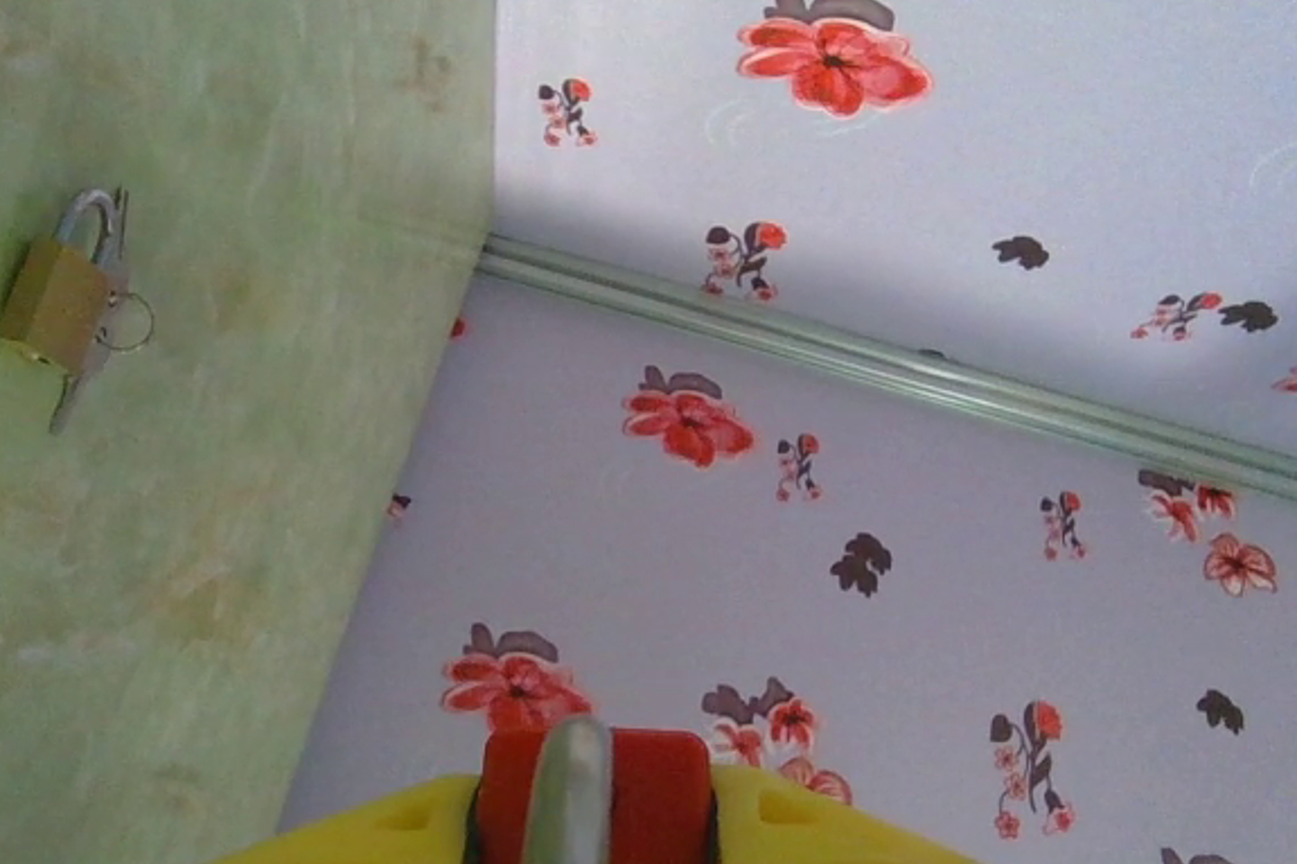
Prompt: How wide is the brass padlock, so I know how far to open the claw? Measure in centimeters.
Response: Approx. 2.1 cm.

